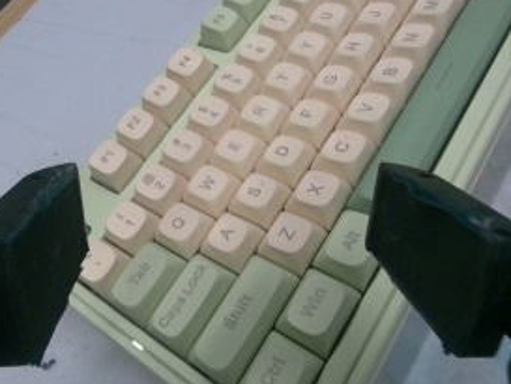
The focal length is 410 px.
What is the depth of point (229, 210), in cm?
15.1
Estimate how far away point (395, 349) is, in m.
0.13
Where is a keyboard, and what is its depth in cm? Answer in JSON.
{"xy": [322, 83], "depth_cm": 15.9}
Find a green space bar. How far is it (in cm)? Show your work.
Position in the image: (422, 130)
Opposite edges: (418, 87), (461, 113)
Size in the image = √((461 - 418)² + (113 - 87)²) = 50 px
Real size ≈ 1.7 cm
Distance = focal length × real size / size in the image = 410 × 1.7 / 50 = 13.9 cm
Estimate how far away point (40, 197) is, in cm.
8.7
